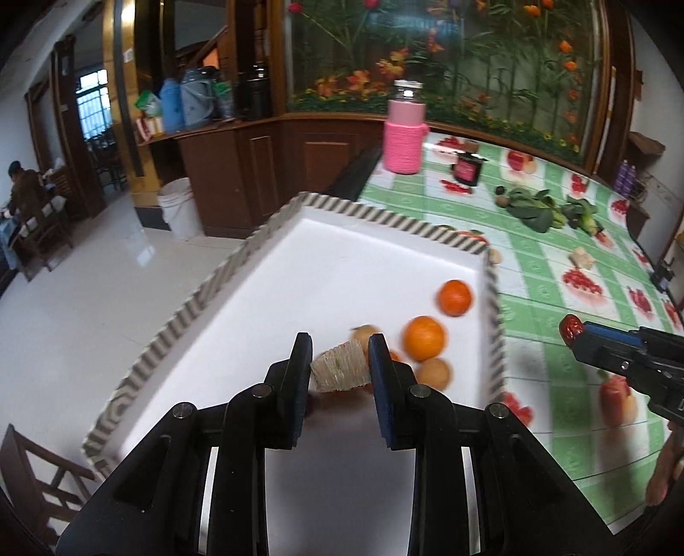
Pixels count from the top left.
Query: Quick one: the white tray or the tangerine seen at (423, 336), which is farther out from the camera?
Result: the white tray
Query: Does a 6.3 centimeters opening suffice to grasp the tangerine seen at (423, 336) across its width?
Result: yep
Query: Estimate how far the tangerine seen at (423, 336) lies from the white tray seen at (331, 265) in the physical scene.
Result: 12.1 centimeters
